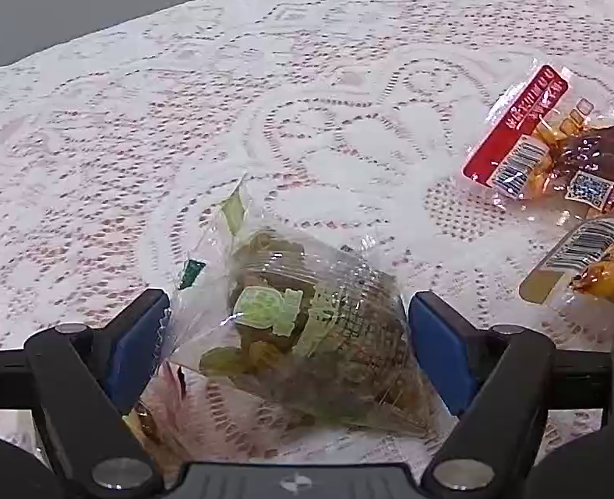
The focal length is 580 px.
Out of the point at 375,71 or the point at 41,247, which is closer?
the point at 41,247

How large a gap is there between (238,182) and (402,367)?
0.14 metres

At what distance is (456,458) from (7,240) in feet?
0.82

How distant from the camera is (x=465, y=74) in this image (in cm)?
28.1

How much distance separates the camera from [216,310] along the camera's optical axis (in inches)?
5.30

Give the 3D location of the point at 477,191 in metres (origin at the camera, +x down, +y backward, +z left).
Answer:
(-0.022, -0.222, -0.067)

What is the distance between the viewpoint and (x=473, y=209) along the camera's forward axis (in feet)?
0.71

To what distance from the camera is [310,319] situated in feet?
0.44

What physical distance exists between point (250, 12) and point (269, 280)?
0.990 ft

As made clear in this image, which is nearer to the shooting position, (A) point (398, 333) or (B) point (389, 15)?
(A) point (398, 333)

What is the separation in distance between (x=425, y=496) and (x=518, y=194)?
166 mm

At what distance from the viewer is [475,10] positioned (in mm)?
329

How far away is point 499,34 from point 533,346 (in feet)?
0.85

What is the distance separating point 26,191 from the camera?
280 millimetres

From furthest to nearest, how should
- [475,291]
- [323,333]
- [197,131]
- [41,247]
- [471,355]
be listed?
[197,131] > [41,247] > [475,291] > [323,333] > [471,355]

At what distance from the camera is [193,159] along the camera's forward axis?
27.2cm

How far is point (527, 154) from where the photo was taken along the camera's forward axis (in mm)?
209

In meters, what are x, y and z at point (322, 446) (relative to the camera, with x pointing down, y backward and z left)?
(0.057, -0.162, -0.004)

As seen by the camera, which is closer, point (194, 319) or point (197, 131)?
point (194, 319)

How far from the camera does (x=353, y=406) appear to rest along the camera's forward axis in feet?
0.47

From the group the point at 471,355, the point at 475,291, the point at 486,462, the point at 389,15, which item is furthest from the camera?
the point at 389,15

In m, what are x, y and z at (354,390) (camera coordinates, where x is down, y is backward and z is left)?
(0.035, -0.140, -0.011)

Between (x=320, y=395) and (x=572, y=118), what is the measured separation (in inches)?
5.90
